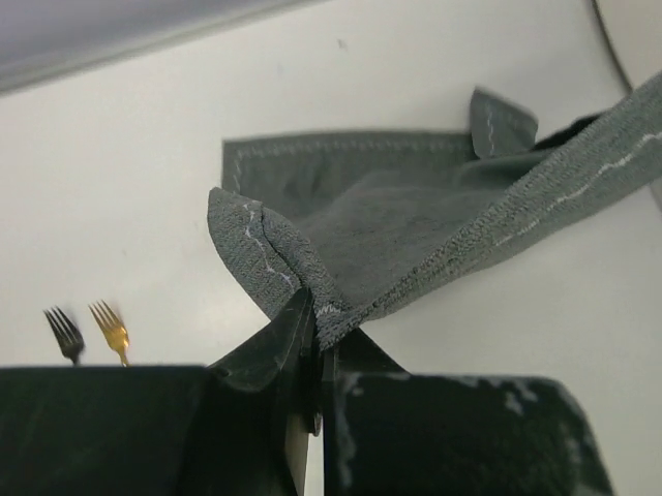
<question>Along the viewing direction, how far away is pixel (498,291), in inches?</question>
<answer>I'd estimate 18.5 in.</answer>
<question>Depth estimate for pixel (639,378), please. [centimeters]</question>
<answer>I'd say 45.5 cm.</answer>
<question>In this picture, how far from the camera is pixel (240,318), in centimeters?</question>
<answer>Around 46.8 cm.</answer>
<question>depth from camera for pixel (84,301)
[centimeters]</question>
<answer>Looks like 47.3 cm.</answer>
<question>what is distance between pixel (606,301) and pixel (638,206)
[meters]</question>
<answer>It's about 0.123 m.</answer>
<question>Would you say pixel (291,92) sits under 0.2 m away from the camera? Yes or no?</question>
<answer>no</answer>
